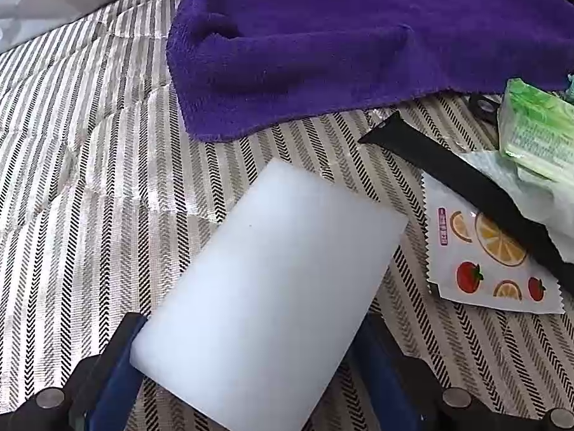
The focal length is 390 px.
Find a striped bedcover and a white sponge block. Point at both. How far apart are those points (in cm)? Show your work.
Striped bedcover: at (5, 193), depth ≈ 17.0 cm
White sponge block: at (272, 320), depth ≈ 9.0 cm
Offset across the image ≈ 13.6 cm
Depth offset = 17.0 - 9.0 = 8.0 cm
Total distance = √(offset across the image² + depth offset²) = √(13.6² + 8.0²) = 15.8 cm
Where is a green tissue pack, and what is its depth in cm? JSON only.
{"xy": [571, 148], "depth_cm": 11.9}
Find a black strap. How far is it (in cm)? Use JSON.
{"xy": [482, 199], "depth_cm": 14.4}
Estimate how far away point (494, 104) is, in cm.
18.0
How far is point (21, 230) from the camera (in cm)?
15.6
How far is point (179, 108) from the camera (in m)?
0.19
